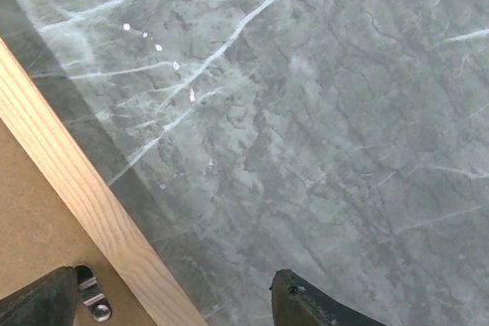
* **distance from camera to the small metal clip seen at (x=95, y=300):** 0.162 m
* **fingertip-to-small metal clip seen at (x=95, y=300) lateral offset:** left: 0.030 m
